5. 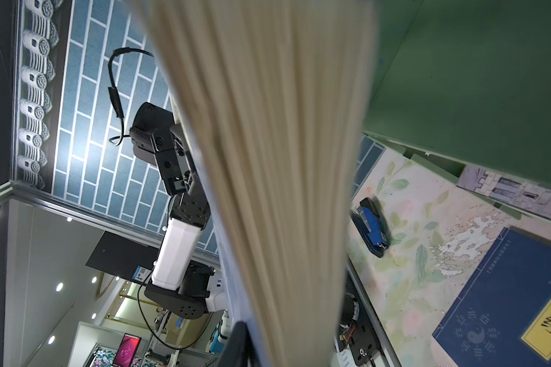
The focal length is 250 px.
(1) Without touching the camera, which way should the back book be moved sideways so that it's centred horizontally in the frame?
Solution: left
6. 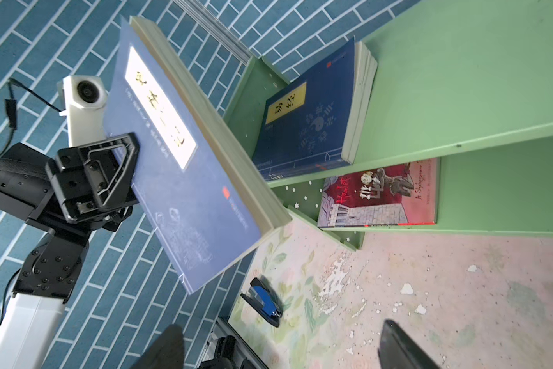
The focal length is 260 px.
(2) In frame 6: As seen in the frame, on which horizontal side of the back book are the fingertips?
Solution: left
